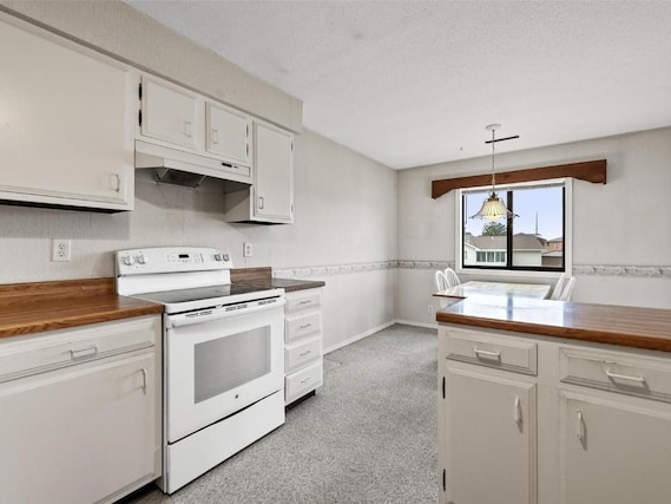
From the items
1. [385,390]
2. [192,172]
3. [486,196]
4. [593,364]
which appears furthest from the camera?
[486,196]

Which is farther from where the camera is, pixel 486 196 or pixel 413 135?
pixel 486 196

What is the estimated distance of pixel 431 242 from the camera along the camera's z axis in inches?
197

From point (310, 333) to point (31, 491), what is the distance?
1691mm

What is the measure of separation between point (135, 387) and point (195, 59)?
192 centimetres

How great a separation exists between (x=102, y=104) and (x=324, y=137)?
2.42m

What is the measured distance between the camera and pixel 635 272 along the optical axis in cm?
361

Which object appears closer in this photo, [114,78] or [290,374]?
[114,78]

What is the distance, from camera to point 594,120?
10.7 ft

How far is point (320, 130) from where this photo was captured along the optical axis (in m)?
3.63

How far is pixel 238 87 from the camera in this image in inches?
93.8

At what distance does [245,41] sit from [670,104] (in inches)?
142

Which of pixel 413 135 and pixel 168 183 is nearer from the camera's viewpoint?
pixel 168 183

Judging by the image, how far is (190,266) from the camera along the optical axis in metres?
2.34

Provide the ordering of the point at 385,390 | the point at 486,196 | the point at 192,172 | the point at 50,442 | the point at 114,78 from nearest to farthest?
the point at 50,442 → the point at 114,78 → the point at 192,172 → the point at 385,390 → the point at 486,196

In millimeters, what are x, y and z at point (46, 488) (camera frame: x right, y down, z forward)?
(-1132, 926, 1336)

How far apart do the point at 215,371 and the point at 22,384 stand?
802 mm

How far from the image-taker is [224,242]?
2.69 meters

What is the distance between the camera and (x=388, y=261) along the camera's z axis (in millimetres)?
5142

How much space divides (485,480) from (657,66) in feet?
9.56

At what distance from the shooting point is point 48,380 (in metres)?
1.34

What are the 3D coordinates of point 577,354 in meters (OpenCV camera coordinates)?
(0.84, 0.36, 1.14)

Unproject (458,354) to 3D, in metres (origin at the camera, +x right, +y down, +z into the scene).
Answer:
(0.51, 0.43, 1.37)
